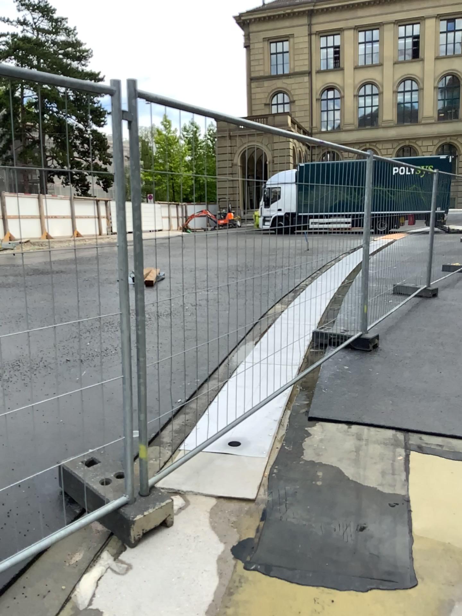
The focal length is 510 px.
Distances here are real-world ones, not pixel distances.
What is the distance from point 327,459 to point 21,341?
1.94 metres

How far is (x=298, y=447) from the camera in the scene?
322cm

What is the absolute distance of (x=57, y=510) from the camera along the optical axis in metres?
2.13

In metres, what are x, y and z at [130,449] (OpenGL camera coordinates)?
(-0.48, -0.68, -2.40)

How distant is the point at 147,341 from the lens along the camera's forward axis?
2.35 metres

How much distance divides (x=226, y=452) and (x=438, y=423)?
1485 mm

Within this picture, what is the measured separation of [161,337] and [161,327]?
5 centimetres

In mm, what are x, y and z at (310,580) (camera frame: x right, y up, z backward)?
(316, -1103, -2051)

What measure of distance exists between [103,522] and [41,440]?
58 centimetres

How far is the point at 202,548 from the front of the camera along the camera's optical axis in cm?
228

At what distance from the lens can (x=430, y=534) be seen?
2.35 m

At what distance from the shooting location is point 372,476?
2.83m

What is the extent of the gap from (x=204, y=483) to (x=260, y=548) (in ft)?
1.92

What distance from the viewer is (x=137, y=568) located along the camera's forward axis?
2160 mm

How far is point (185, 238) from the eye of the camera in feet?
8.43

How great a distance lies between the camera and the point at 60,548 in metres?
2.26

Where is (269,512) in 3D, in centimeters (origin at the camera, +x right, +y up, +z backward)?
(19, -103, -254)

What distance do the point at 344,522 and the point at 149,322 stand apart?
52.0 inches
